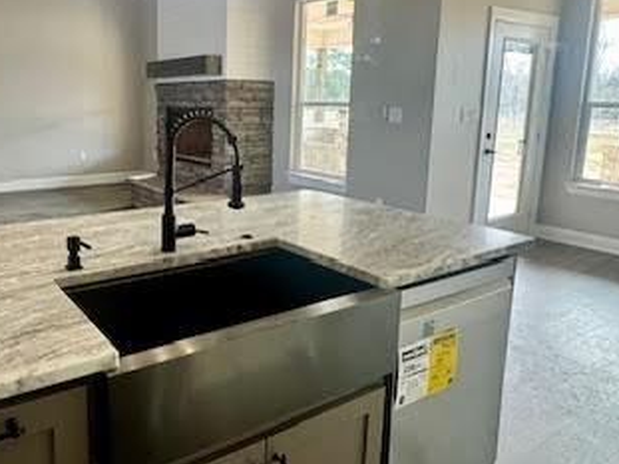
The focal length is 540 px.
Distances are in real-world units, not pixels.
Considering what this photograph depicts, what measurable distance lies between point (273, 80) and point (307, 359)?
4781 mm

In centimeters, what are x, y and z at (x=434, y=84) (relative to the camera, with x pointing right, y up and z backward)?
(91, 116, -440)

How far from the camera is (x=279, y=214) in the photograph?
2196mm

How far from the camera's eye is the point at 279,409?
1346 millimetres

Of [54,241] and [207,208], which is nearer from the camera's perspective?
[54,241]

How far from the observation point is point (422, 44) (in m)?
4.41

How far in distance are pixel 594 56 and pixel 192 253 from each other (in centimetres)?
500

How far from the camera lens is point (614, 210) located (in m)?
5.49

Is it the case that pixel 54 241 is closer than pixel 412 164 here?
Yes

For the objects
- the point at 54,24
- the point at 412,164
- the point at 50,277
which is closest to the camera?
the point at 50,277

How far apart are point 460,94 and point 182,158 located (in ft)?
10.5

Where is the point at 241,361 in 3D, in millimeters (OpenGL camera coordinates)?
(-162, -281, -1221)

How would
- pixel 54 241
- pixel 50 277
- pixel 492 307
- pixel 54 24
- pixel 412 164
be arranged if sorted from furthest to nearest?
pixel 54 24
pixel 412 164
pixel 492 307
pixel 54 241
pixel 50 277

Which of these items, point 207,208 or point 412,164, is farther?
point 412,164

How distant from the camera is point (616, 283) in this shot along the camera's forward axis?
15.3ft

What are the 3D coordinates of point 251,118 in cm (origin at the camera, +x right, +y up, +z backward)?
(-66, 123, -570)

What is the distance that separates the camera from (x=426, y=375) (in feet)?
6.00

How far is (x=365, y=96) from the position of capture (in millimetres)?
4868

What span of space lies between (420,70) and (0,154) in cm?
557

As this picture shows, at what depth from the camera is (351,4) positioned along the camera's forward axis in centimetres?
502

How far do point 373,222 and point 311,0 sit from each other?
3.84 metres

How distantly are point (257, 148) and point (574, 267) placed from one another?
3.02 meters

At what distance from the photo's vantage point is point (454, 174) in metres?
4.76
